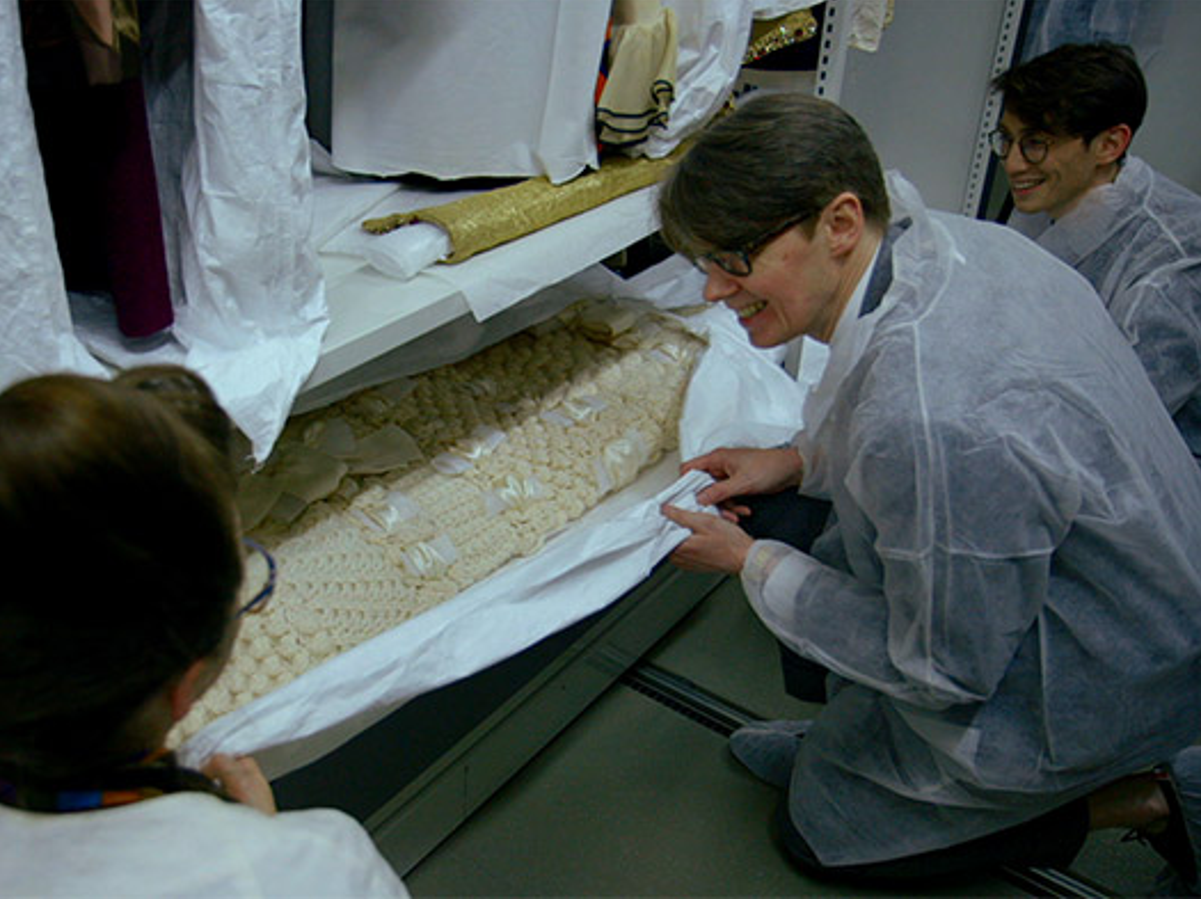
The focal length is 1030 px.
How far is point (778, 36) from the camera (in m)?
1.435
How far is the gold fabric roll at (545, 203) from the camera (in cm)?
123.9
